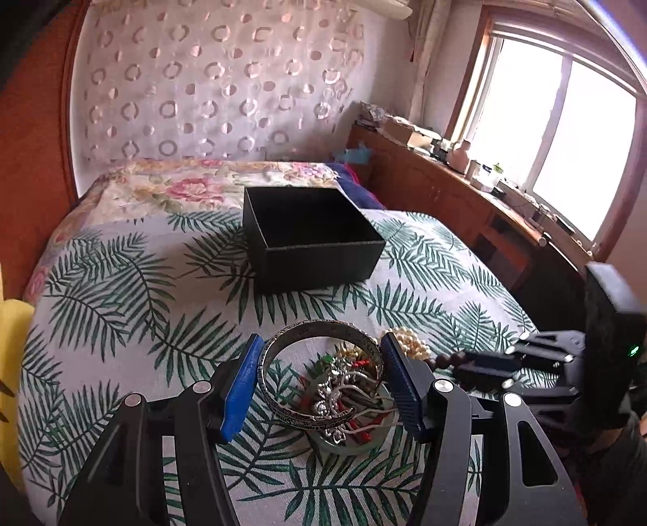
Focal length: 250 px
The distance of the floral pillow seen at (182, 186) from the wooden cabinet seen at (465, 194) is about 57 inches.
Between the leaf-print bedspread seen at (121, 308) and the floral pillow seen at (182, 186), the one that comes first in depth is the leaf-print bedspread.
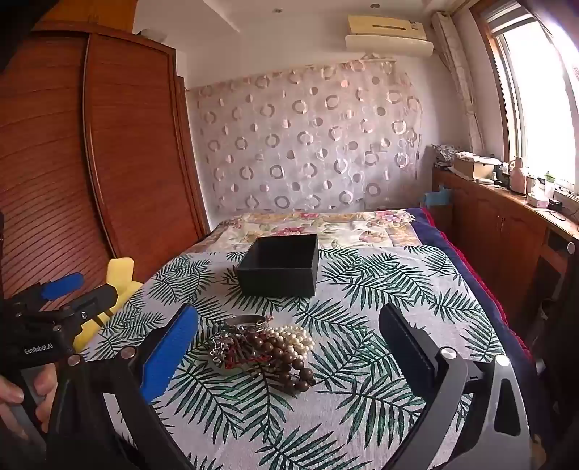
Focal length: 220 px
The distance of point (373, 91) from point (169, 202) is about 77 inches.
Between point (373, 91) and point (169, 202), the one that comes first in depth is point (169, 202).
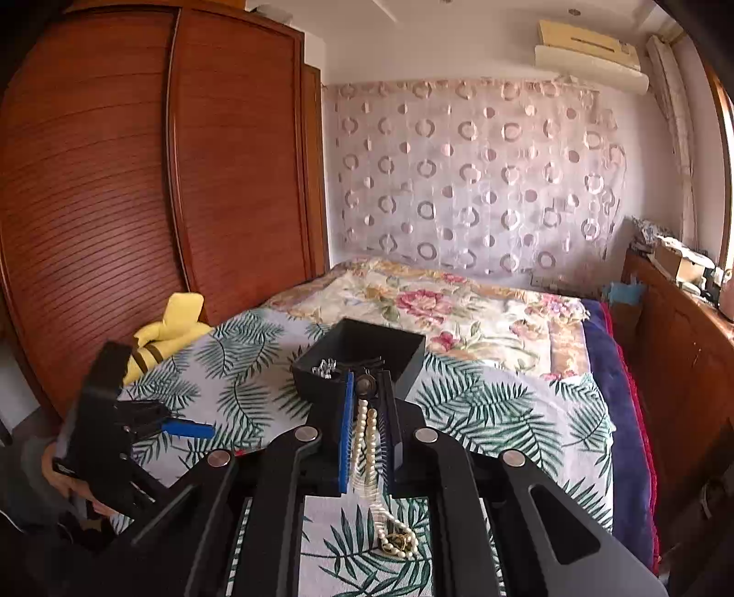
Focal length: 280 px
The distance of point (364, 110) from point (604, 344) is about 88 inches.
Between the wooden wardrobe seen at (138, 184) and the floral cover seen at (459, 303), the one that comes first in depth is the wooden wardrobe.
